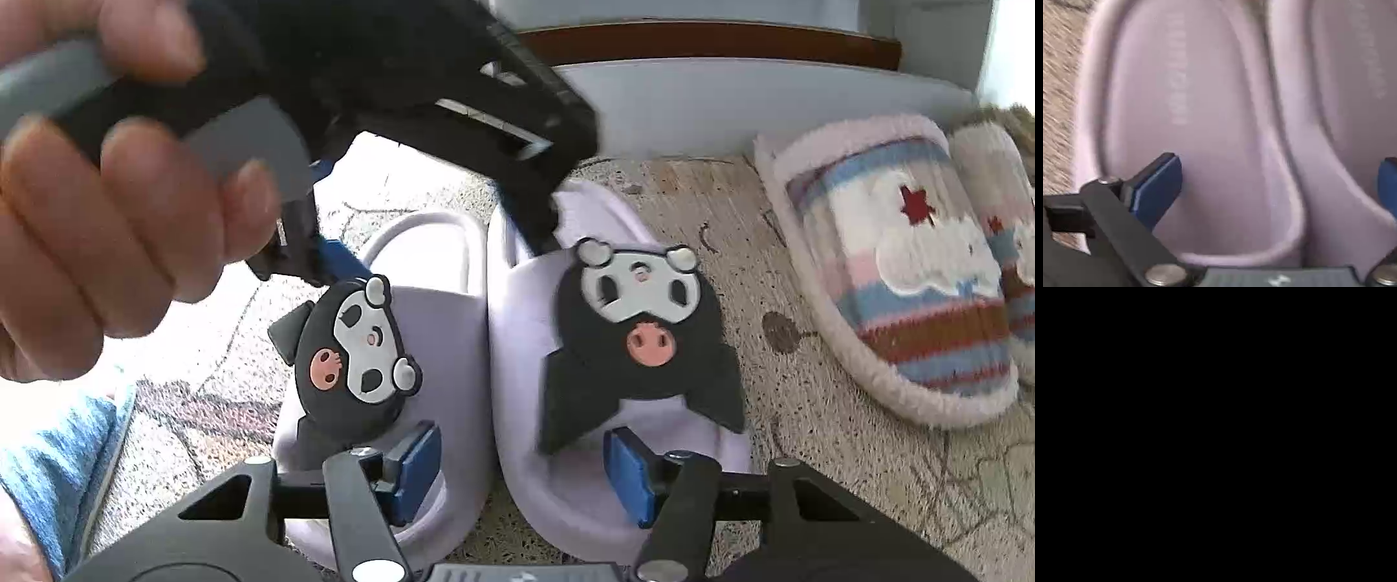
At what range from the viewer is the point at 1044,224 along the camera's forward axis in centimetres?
8.3

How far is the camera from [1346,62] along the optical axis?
0.156 metres

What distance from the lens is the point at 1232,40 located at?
15.9 centimetres

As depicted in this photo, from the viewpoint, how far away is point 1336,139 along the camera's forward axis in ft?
0.496

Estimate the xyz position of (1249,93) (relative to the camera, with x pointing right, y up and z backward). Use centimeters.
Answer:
(1.2, 2.1, -15.9)

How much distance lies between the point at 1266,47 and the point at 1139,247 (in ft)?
0.373

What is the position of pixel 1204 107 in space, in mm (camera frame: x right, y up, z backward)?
(-6, 15, -157)

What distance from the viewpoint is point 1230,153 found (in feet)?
0.520

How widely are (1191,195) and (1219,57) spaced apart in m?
0.058

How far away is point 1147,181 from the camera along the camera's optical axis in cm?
12.2

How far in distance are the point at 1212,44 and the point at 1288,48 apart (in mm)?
32

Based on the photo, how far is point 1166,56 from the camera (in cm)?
15.6

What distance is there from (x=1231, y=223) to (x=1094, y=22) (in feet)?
0.334

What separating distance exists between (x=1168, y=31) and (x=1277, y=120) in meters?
0.059

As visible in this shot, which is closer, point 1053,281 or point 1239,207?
point 1053,281

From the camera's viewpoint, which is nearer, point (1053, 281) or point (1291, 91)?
point (1053, 281)

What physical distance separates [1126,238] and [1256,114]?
0.301ft

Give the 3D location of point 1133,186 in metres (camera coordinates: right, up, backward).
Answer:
(-0.026, -0.013, -0.113)

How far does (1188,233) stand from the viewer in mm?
155

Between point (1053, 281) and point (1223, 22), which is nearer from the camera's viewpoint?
point (1053, 281)

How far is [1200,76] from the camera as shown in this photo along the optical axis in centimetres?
15.6
